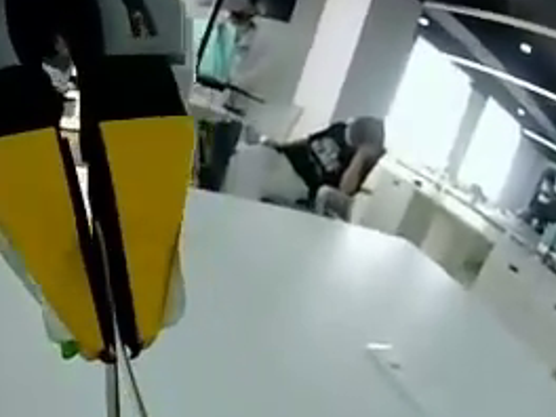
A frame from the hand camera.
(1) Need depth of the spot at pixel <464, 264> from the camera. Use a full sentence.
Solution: The depth at the spot at pixel <464, 264> is 2883 millimeters.
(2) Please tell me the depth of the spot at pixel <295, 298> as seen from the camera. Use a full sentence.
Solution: From the lens, the spot at pixel <295, 298> is about 574 millimeters away.
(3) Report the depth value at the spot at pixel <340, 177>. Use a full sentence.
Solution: Along the camera's viewing axis, the spot at pixel <340, 177> is 2352 millimeters out.
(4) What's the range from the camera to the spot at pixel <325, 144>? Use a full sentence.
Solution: The spot at pixel <325, 144> lies at roughly 2470 millimeters from the camera.
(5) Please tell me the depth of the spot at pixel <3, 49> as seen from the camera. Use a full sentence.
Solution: The spot at pixel <3, 49> lies at roughly 92 millimeters from the camera.
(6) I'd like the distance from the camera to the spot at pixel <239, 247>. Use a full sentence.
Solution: By my estimate, the spot at pixel <239, 247> is 648 millimeters from the camera.
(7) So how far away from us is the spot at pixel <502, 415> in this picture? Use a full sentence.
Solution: The camera is separated from the spot at pixel <502, 415> by 535 millimeters.
